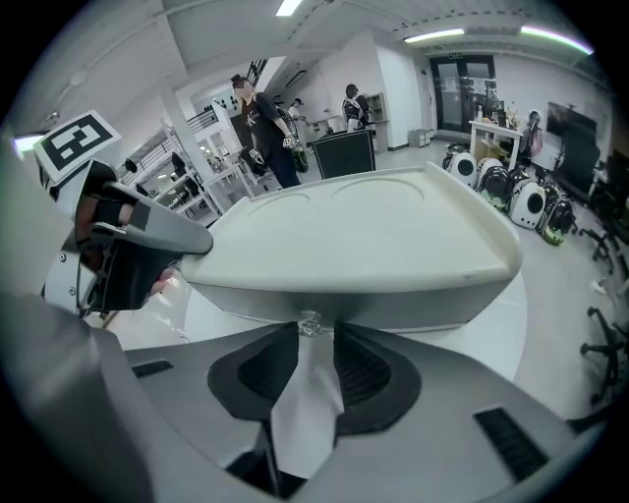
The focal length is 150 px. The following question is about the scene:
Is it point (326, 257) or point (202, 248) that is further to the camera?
point (202, 248)

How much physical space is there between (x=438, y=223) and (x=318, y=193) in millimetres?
113

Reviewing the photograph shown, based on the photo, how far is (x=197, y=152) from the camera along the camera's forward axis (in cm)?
185.4

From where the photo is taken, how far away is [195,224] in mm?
107

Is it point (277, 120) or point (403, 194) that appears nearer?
point (403, 194)

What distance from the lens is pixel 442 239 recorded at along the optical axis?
0.07 metres

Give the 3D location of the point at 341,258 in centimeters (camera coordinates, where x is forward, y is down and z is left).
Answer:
(8.0, 0.5, -1.3)

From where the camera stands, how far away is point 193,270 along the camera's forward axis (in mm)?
111

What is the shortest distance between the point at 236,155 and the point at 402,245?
202.51 inches

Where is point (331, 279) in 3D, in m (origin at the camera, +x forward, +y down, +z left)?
(0.073, 0.015, -0.007)

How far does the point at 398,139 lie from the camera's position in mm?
2700

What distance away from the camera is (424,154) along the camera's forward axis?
7.575ft

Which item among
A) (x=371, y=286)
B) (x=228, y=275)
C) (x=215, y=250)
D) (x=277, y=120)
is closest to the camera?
(x=371, y=286)

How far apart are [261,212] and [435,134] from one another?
5.99m

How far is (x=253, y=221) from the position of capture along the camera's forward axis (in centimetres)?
14.4

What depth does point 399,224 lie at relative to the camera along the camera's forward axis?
8.7 centimetres

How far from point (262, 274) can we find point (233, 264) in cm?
3.3
